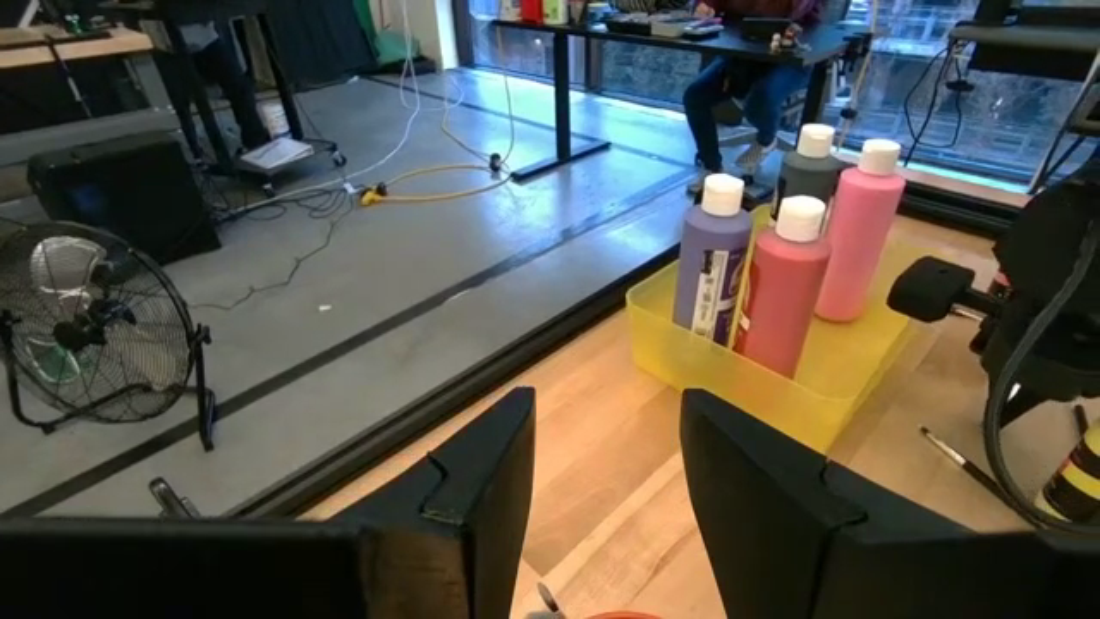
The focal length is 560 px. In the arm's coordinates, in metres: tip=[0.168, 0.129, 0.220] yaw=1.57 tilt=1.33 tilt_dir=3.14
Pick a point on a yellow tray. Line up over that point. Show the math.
Yellow tray: at (808, 404)
Spot straight below the gripper: below the image
Offset right in the image ≈ 0.157 m
Offset up in the image ≈ 0.190 m
Image right, in the arm's axes = (cos(yaw), sin(yaw)) = (cos(1.57), sin(1.57)) = (0.001, 1.000)
Image up, in the arm's axes = (-sin(yaw), cos(yaw)) = (-1.000, 0.001)
Move = offset right × image right + offset up × image up = 0.157 × (0.001, 1.000) + 0.190 × (-1.000, 0.001) = (-0.190, 0.157) m
Goal = tip + move = (0.168, 0.129) + (-0.190, 0.157) = (-0.022, 0.286) m
Distance to move = √((-0.190)² + 0.157²) = 0.246 m
Lined up already (within 0.02 m)? 0.246 ≥ 0.02, so no
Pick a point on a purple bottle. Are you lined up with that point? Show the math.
Purple bottle: at (715, 239)
Spot straight below the gripper: below the image
Offset right in the image ≈ 0.104 m
Offset up in the image ≈ 0.277 m
Image right, in the arm's axes = (cos(yaw), sin(yaw)) = (cos(1.57), sin(1.57)) = (0.001, 1.000)
Image up, in the arm's axes = (-sin(yaw), cos(yaw)) = (-1.000, 0.001)
Move = offset right × image right + offset up × image up = 0.104 × (0.001, 1.000) + 0.277 × (-1.000, 0.001) = (-0.277, 0.104) m
Goal = tip + move = (0.168, 0.129) + (-0.277, 0.104) = (-0.109, 0.233) m
Distance to move = √((-0.277)² + 0.104²) = 0.296 m
Lined up (within 0.02 m)? 0.296 ≥ 0.02, so no
